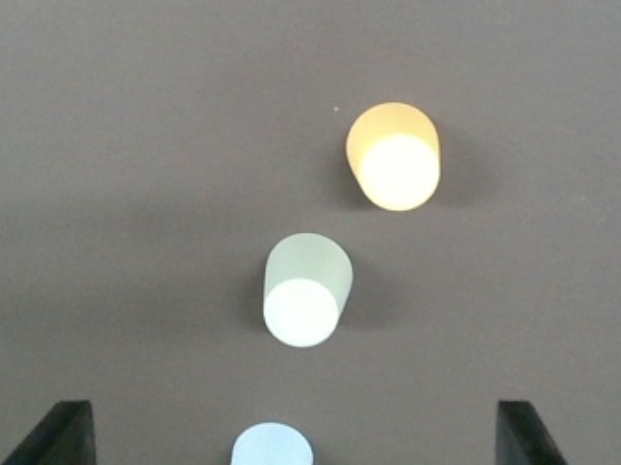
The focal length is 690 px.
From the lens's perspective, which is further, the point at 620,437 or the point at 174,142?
the point at 620,437

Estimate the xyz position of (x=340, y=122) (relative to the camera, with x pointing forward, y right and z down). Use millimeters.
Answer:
(558, 25, -90)

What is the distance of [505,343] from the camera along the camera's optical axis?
24.20 inches

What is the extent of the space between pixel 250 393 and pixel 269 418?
0.102ft

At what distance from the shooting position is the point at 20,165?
0.583 meters

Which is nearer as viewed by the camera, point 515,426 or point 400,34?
point 515,426

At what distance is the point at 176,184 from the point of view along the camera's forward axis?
1.910 ft

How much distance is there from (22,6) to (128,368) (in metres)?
0.328

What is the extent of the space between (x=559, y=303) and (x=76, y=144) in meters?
0.437

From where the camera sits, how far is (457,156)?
0.562 meters

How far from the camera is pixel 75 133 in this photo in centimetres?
57.2

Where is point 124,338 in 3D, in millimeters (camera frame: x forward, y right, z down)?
(632, -168, 95)

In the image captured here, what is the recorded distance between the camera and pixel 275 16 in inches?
20.99

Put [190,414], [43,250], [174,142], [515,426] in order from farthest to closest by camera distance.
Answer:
[190,414] → [43,250] → [174,142] → [515,426]

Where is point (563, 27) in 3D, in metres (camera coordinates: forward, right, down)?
(0.524, 0.200, -0.162)

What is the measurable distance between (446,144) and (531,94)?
0.258 ft

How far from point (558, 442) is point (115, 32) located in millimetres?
536

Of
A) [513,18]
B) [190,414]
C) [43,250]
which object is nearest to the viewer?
[513,18]

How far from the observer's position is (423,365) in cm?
62.5

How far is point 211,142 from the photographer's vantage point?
569 millimetres

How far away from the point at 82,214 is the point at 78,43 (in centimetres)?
14.6

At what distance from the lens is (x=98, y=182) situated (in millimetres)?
585

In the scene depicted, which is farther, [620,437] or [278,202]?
[620,437]
